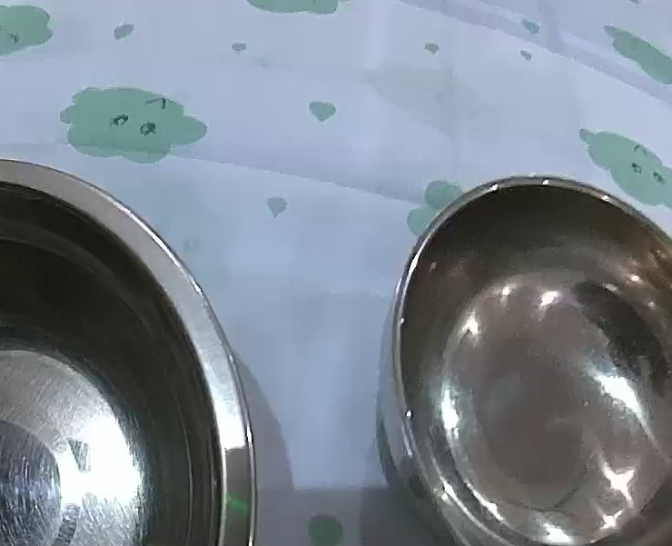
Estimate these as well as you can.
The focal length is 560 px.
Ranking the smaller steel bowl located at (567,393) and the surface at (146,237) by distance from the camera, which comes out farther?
The smaller steel bowl located at (567,393)
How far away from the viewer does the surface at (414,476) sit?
125mm
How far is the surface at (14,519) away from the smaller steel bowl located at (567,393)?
181mm
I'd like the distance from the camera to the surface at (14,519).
137mm
